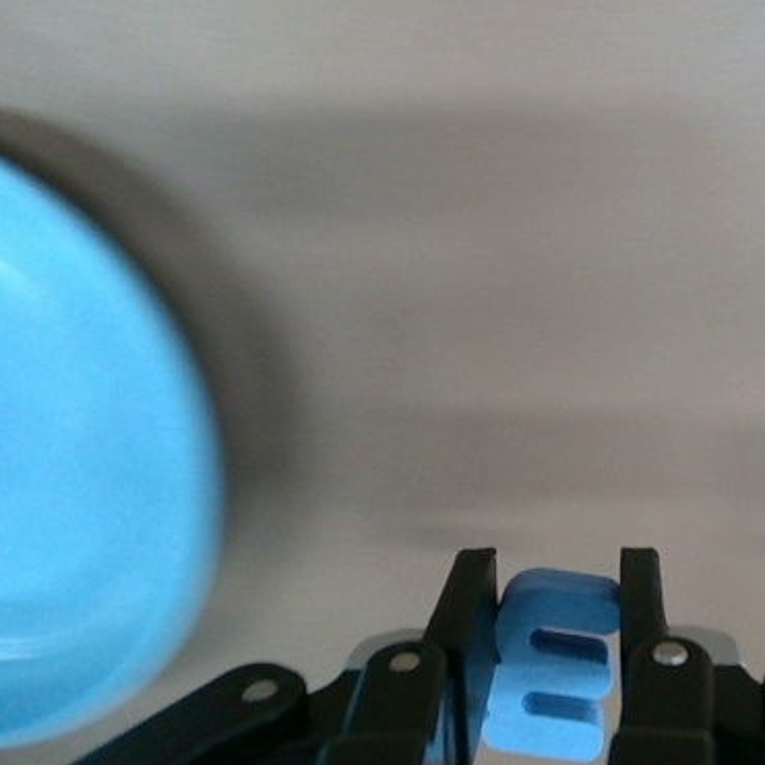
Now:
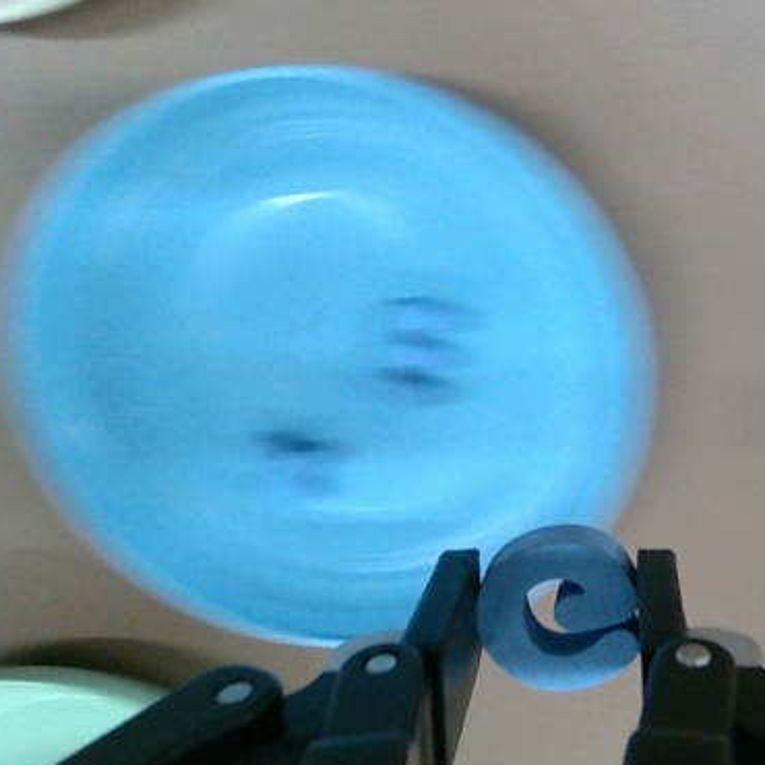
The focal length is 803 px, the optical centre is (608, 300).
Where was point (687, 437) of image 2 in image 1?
[310, 512]
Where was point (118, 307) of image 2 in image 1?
out of view
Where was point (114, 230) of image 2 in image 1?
out of view
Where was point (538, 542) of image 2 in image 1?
moved
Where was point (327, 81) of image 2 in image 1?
out of view
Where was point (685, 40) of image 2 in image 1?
[241, 54]
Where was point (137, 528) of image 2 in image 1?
out of view
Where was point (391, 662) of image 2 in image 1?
on the gripper
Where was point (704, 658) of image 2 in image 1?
on the gripper
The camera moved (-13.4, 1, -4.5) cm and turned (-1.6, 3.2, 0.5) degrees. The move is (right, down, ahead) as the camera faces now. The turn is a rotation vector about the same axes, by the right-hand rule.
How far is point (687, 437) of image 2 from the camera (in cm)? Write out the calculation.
Same point in image 1: (310, 512)
Lens distortion: small
Without the rotation = (310, 512) rotated by (1.6, -3.2, -0.5) degrees = (262, 495)
Disparity in x = 262 - 687 = -425 px
Pixels from centre = 262 - 608 = -346 px
Depth = (focal length × move right - pixels from centre × move ahead) / disparity = (803 × (-13.4) - (-346) × (-4.5)) / (-425) = (-10760.2 - 1557) / (-425) = -12317.2 / (-425) = 29.0 cm
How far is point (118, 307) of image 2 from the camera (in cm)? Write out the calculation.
Same point in image 1: out of view, so can't triangulate
Depth by eye ≈ 26.1 cm
